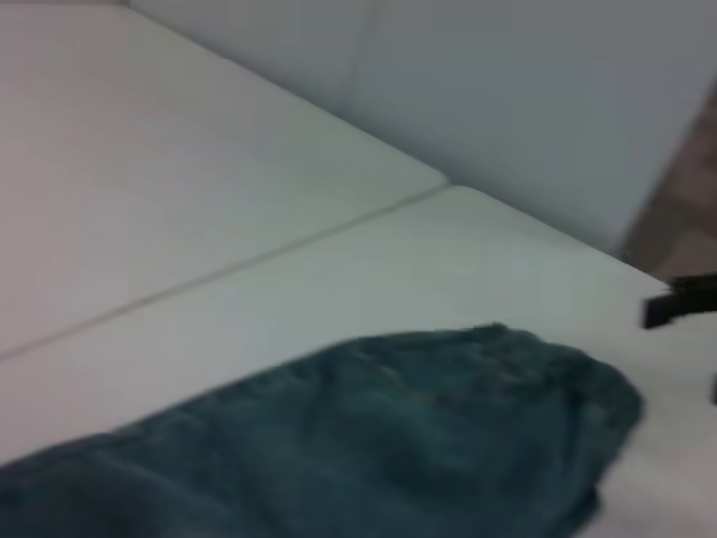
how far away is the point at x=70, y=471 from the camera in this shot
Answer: 33.6 cm.
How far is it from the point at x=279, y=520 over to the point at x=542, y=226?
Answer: 51.0 cm.
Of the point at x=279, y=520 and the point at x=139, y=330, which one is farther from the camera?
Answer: The point at x=139, y=330.
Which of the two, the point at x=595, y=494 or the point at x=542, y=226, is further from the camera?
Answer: The point at x=542, y=226.
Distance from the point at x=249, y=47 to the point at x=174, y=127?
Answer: 27.0 cm.
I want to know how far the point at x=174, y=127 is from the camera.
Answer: 71.5 cm.
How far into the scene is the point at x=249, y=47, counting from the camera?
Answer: 93.8 cm.
